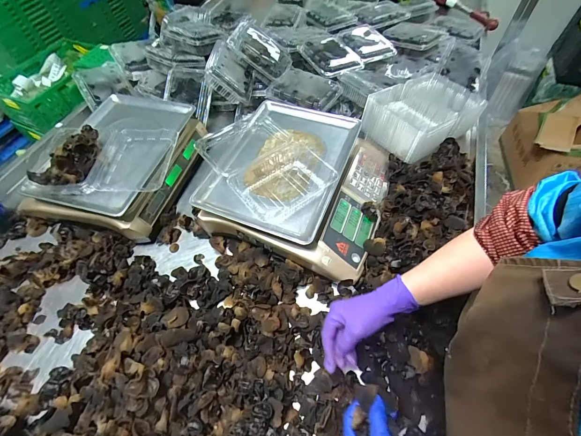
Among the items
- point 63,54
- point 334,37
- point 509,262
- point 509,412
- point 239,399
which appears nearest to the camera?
point 509,412

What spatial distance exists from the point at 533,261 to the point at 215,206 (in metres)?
0.47

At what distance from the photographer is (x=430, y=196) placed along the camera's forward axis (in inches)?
25.49

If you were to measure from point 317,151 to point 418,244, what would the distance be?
28.0cm

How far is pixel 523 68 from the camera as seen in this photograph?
1632 millimetres

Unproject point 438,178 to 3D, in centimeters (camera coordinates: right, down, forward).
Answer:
(32.4, -8.5, 64.6)

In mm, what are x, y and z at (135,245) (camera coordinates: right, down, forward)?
(-340, 61, 646)

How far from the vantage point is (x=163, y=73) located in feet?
2.90

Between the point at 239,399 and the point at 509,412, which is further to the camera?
the point at 239,399

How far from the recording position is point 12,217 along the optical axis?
2.279ft

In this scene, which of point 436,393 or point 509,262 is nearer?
point 509,262

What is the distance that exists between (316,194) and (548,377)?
0.41m

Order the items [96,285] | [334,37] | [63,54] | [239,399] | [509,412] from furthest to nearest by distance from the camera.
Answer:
[63,54] > [334,37] > [96,285] > [239,399] > [509,412]

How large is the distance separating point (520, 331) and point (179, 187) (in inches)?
27.24

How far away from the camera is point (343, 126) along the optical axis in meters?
0.67

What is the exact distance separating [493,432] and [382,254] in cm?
34.9

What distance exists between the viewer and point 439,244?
568 mm

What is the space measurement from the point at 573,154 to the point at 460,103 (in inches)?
36.30

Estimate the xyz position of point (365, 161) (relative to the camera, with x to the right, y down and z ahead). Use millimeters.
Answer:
(171, -128, 671)

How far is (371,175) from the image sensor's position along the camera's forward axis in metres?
0.66

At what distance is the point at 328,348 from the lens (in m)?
0.42

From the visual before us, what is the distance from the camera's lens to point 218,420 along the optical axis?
0.45m

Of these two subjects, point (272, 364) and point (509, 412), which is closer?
point (509, 412)
